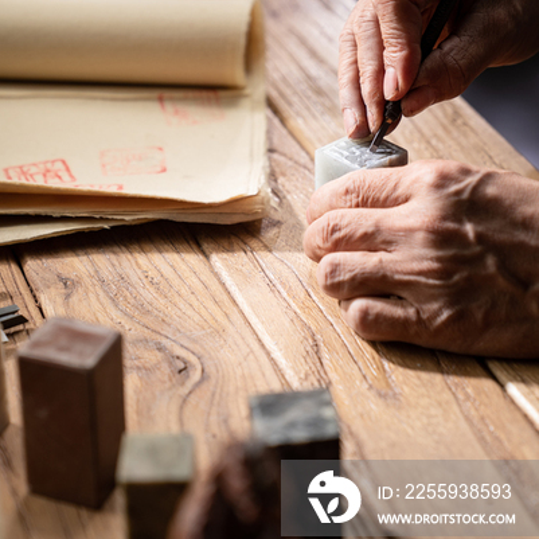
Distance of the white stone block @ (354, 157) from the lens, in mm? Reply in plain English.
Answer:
Looking through the camera, the white stone block @ (354, 157) is about 613 mm away.
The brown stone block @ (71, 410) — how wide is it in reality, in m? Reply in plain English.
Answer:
The real-world width of the brown stone block @ (71, 410) is close to 0.036 m.
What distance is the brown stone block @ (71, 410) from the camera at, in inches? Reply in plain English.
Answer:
Along the camera's viewing axis, the brown stone block @ (71, 410) is 18.6 in out.
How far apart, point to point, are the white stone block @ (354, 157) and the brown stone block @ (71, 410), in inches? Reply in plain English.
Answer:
The estimated distance from the brown stone block @ (71, 410) to the white stone block @ (354, 157) is 8.0 in.
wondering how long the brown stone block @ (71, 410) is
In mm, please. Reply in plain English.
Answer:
From one end to the other, the brown stone block @ (71, 410) is roughly 65 mm.
